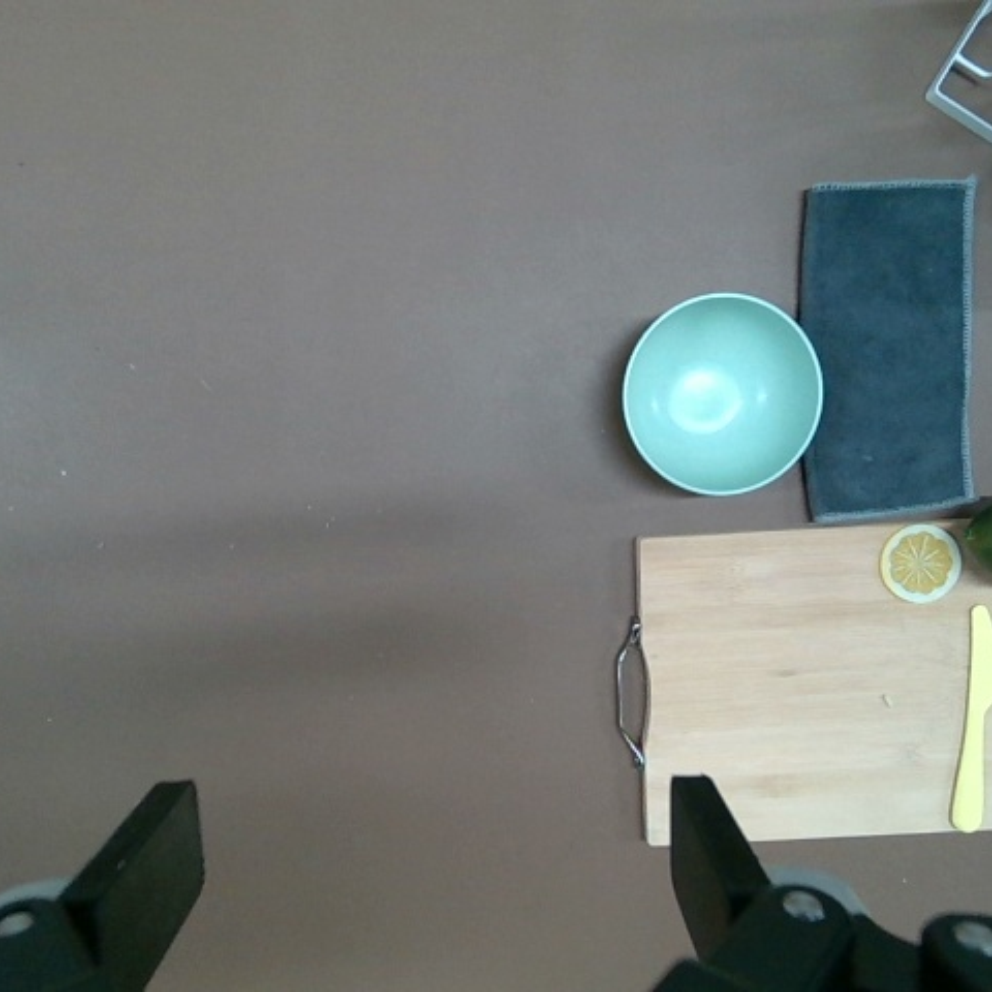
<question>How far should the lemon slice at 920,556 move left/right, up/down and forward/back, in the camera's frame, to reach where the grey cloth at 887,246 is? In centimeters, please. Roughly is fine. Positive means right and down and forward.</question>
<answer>[-3, -22, -1]</answer>
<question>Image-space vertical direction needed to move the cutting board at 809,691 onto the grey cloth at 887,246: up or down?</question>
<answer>up</answer>
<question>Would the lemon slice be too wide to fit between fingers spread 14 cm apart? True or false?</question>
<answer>False</answer>
